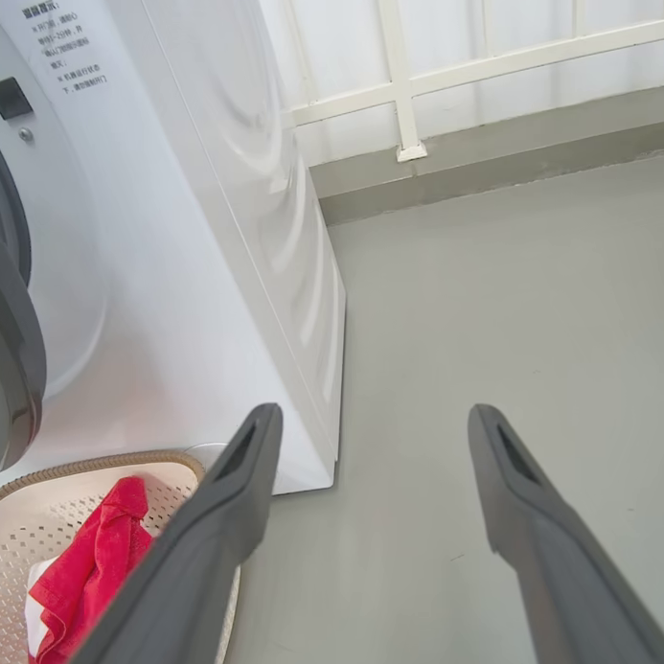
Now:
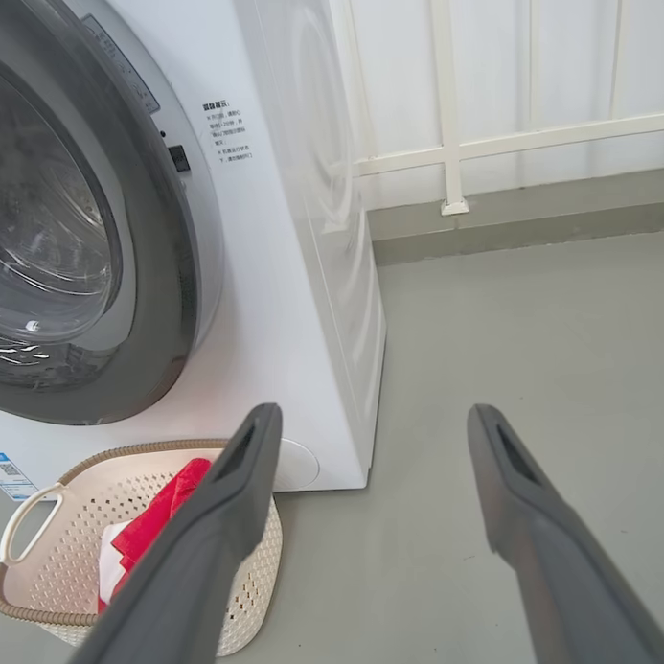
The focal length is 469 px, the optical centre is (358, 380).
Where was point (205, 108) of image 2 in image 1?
[27, 15]
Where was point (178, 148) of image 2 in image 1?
[9, 83]
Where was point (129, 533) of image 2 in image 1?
[48, 578]
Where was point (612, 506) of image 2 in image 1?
[615, 480]
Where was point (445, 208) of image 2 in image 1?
[400, 154]
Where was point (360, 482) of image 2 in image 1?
[325, 480]
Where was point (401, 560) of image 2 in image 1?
[380, 568]
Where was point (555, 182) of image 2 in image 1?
[517, 116]
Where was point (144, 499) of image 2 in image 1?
[75, 527]
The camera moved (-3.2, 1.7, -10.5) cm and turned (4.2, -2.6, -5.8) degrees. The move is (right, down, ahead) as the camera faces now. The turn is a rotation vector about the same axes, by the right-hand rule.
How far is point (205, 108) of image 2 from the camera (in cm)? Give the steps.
Match in image 1: (27, 15)
Lens distortion: too large to triangulate
Depth ≈ 40.1 cm
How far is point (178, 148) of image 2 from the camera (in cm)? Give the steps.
Match in image 1: (9, 83)
Lens distortion: too large to triangulate
Depth ≈ 44.2 cm
